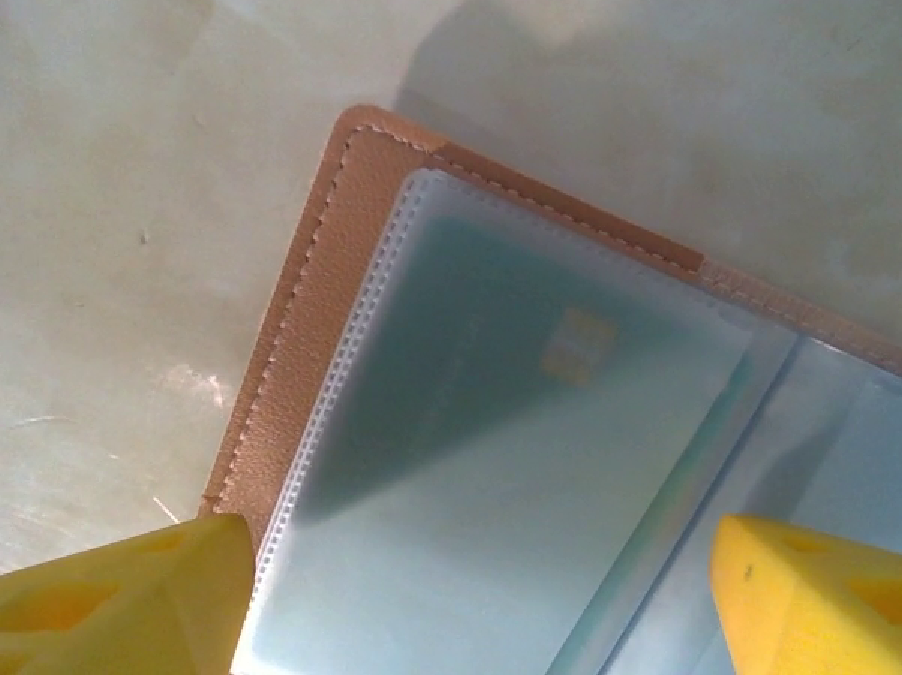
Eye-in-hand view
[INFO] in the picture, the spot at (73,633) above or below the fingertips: Below.
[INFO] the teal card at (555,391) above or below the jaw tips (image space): Above.
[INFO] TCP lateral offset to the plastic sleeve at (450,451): Left 5 millimeters.
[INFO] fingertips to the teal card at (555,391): Right 11 millimeters, up 22 millimeters, forward 11 millimeters.
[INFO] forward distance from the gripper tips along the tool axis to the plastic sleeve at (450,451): 9 millimeters.
